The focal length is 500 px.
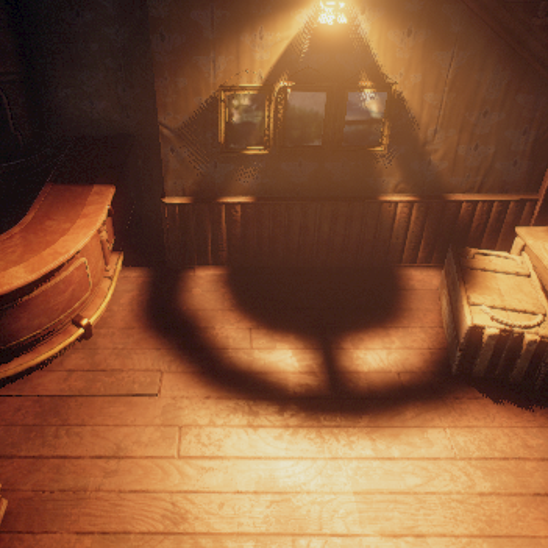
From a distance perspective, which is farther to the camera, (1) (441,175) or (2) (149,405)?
(1) (441,175)

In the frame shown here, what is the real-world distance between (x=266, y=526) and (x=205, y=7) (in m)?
3.74

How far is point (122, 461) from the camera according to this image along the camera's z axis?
3.72 meters

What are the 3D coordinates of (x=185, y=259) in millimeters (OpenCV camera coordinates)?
(-955, -163, 5277)

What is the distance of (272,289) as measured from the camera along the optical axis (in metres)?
5.18

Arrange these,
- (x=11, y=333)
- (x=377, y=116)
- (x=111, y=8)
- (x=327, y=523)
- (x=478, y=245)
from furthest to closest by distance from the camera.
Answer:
(x=478, y=245) > (x=111, y=8) > (x=377, y=116) > (x=11, y=333) > (x=327, y=523)

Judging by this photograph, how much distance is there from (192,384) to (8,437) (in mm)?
1436

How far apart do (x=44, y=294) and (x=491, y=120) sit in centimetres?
415

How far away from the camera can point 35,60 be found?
499cm

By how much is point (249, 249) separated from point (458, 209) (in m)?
2.11

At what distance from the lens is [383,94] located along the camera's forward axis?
4265mm

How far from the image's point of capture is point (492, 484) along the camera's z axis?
3825 mm

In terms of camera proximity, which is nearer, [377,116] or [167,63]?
[167,63]

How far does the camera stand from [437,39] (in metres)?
4.04

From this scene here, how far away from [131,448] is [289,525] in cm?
121

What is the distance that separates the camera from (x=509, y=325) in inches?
164

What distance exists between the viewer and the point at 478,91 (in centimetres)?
437

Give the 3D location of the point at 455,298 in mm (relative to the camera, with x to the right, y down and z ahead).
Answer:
(1530, 179, 4584)

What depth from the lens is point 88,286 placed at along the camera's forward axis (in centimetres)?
445

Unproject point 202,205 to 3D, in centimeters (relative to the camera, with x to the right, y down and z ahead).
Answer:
(-72, -69, 485)

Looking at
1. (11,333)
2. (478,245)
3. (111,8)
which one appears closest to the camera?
(11,333)

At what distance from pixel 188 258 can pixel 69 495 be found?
8.07 ft

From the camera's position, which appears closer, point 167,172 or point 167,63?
point 167,63
